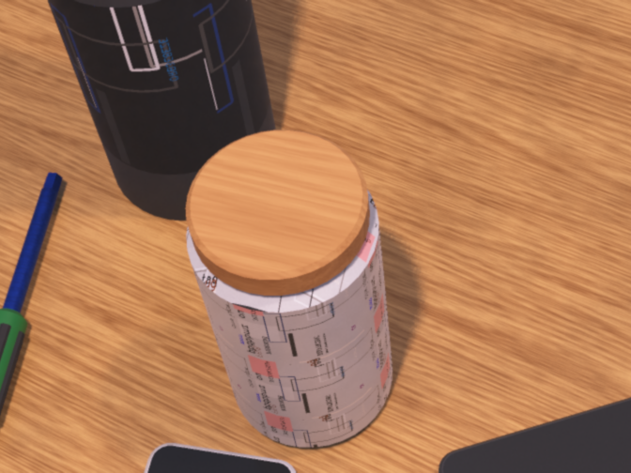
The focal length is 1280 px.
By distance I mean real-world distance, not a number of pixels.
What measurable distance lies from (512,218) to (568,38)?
0.12 m

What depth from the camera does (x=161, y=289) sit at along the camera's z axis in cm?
63.1

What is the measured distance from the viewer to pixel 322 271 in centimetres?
46.1

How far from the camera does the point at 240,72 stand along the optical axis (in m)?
0.59

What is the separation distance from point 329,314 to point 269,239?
0.04 metres

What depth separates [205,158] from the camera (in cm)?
61.2

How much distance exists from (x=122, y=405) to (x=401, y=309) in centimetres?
13.9

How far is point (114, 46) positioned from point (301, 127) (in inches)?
6.18

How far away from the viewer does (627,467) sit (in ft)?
1.80

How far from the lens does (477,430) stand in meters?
0.57

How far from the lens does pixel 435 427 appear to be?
576 millimetres

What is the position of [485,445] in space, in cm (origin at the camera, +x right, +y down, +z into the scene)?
(7.5, 9.2, 56.0)

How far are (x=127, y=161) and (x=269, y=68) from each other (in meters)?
0.12

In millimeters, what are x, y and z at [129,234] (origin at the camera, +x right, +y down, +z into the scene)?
(-94, -1, 651)

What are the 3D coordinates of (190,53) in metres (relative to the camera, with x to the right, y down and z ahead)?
(-0.054, -0.079, 0.554)

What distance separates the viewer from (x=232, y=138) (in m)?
0.61

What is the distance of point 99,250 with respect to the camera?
2.123ft
